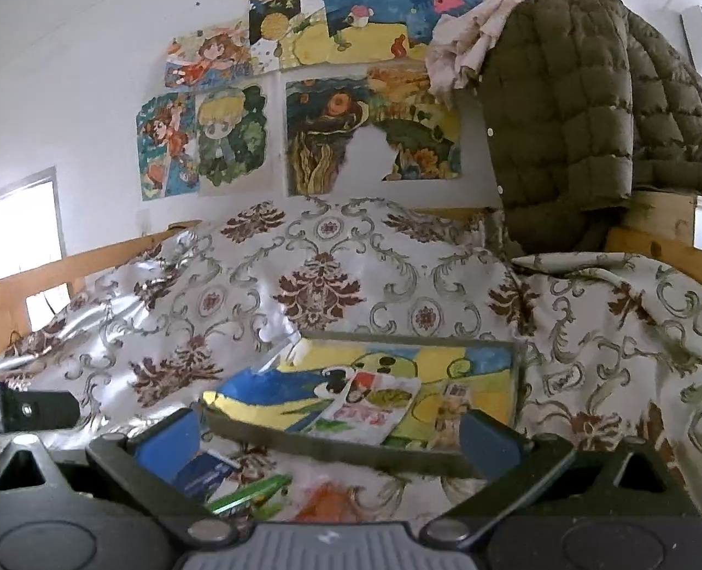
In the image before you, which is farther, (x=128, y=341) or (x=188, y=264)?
(x=188, y=264)

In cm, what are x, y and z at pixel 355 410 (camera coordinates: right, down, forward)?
(0.6, 14.8, 46.7)

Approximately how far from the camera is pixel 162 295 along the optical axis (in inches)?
30.11

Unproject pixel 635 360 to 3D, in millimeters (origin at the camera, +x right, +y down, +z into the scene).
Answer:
(312, 75, 358)

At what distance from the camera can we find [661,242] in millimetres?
460

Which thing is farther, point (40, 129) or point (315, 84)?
point (40, 129)

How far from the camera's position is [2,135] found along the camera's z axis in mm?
1326

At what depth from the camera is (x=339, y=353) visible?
620 millimetres

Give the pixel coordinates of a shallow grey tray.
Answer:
(351, 452)

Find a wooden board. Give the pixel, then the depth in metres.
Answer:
(674,257), 0.423 metres

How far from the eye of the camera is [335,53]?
43.62 inches

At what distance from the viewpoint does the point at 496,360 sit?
52.8 cm

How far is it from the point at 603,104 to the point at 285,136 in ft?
2.998

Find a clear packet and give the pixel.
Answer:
(450, 408)

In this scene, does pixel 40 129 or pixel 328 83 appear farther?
pixel 40 129

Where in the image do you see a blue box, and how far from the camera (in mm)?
[204,472], 355 mm

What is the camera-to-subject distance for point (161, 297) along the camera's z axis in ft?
2.500

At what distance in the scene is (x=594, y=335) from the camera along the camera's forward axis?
0.464 metres

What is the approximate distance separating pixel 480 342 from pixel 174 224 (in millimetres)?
1126

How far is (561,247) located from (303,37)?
0.973 metres

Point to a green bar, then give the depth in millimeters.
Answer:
[250,493], 325 millimeters

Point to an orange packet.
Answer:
(331, 501)

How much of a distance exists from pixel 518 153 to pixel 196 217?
39.63 inches
